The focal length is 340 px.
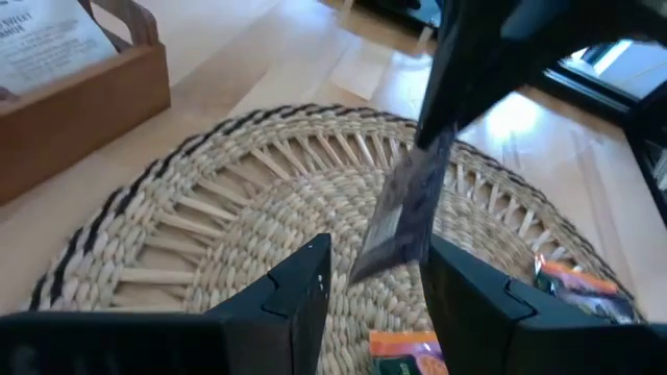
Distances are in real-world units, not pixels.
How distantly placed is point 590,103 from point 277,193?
0.448m

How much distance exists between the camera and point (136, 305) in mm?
156

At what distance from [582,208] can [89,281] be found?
14.96 inches

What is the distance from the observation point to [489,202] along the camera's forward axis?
0.888ft

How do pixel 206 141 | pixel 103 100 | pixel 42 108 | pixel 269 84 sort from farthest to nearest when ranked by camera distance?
pixel 269 84, pixel 206 141, pixel 103 100, pixel 42 108

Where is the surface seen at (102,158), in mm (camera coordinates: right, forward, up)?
(-140, 200, 19)

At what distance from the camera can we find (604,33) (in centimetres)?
10.6

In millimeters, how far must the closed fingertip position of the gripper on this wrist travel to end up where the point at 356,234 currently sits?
106

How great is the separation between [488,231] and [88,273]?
24.8cm

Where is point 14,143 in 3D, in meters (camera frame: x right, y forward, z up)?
(-0.152, 0.157, 0.022)

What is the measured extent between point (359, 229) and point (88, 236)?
0.148m

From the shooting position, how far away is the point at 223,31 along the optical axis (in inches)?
12.38

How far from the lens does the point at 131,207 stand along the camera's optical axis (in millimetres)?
183

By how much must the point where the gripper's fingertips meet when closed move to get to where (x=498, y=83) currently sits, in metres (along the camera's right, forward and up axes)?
(0.051, 0.016, 0.059)

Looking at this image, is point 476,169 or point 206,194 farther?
point 476,169

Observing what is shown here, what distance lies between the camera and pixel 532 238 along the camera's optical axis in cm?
26.3

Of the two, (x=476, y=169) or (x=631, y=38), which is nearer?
(x=631, y=38)

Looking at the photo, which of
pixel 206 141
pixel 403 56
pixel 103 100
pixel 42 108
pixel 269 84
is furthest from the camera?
pixel 403 56

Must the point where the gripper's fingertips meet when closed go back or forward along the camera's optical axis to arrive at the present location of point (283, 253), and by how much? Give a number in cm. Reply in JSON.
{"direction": "forward", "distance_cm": 8.4}

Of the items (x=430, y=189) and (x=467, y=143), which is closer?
(x=430, y=189)

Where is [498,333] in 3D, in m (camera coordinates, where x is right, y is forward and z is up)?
(0.029, 0.060, -0.026)

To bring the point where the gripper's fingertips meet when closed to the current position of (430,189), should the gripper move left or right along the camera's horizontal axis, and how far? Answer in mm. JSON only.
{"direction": "right", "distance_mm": 23}

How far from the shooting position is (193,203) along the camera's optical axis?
195mm

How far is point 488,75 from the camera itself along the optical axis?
0.126 meters

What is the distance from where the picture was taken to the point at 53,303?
14.6 centimetres

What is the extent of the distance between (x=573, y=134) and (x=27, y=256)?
1.642 feet

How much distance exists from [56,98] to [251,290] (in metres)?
0.168
